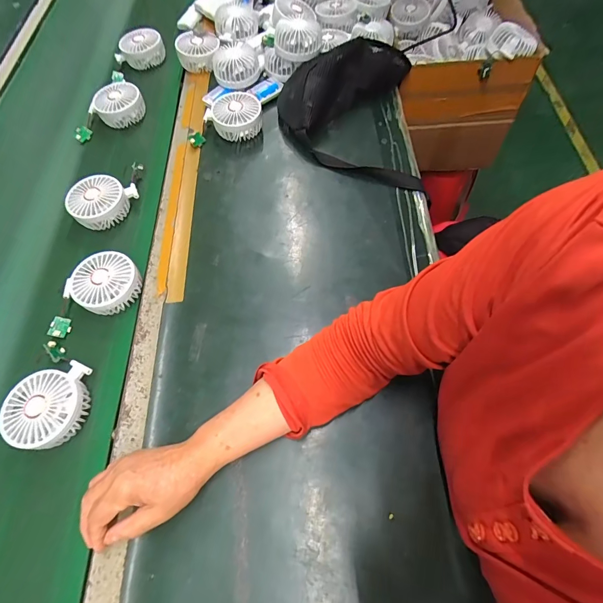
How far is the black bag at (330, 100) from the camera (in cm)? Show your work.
Opposite edges: (356, 37), (356, 175)
Actual size ≈ 24.1 cm
Size in the image = 175 − 37 = 138 px
Focal length ≈ 350 px
Depth = focal length × actual size ÷ size in the image = 350 × 24.1 ÷ 138 = 61.1 cm
